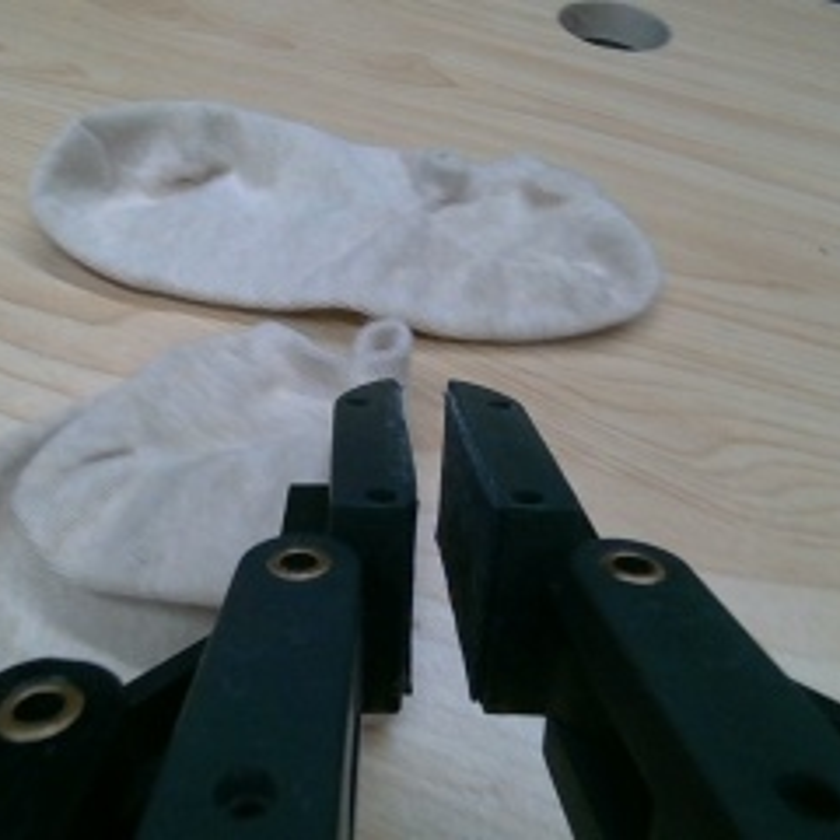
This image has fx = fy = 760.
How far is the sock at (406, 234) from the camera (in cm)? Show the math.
Real size ≈ 17.2 cm
Edges: (37, 173), (659, 277)
Size in the image = √((659 − 37)² + (277 − 173)²) = 631 px
Distance from the camera = focal length × real size / size in the image = 760 × 17.2 / 631 = 20.7 cm
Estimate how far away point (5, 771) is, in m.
0.05
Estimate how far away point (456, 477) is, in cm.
9.0
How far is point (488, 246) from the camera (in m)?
0.21
